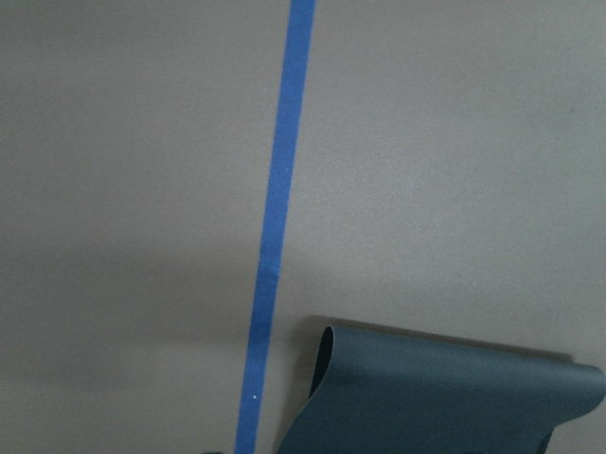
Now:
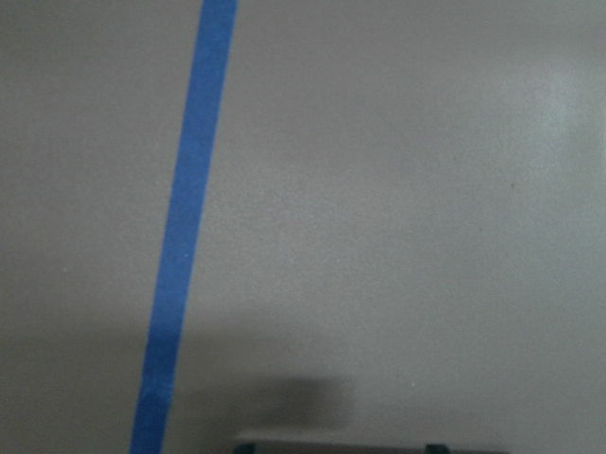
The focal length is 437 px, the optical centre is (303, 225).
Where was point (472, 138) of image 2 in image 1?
[528, 69]
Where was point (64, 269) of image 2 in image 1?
[209, 177]
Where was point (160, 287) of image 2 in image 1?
[270, 192]
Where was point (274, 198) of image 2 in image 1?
[350, 126]
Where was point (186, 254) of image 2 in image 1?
[287, 169]
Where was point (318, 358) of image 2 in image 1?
[390, 254]
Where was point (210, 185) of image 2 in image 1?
[303, 118]
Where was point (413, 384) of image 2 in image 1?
[474, 284]
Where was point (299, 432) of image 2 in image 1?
[376, 311]
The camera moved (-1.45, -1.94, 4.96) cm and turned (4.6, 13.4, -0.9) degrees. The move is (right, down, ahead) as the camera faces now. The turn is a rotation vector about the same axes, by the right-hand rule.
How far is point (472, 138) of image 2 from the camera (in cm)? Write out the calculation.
Same point in image 1: (528, 69)
Lens distortion: small
Corrected for the turn = (528, 69) rotated by (-4.6, -13.4, 0.9) degrees = (409, 121)
Parallax in x = 409 − 472 = -63 px
Pixels from centre = 409 − 303 = 106 px
Depth = (focal length × move right − pixels from centre × move ahead) ÷ parallax = (437 × (-1.45) − 106 × 4.96) ÷ (-63) = (-633.65 − 525.76) ÷ (-63) = -1159.41 ÷ (-63) = 18.4 cm
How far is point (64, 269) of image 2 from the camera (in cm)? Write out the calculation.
Same point in image 1: (209, 177)
Lens distortion: small
Corrected for the turn = (209, 177) rotated by (-4.6, -13.4, 0.9) degrees = (96, 208)
Parallax in y = 208 − 269 = -61 px
Pixels from centre = 208 − 225 = -17 px
Depth = (focal length × move down − pixels from centre × move ahead) ÷ parallax = (437 × (-1.94) − (-17) × 4.96) ÷ (-61) = (-847.78 − (-84.32)) ÷ (-61) = -763.46 ÷ (-61) = 12.5 cm
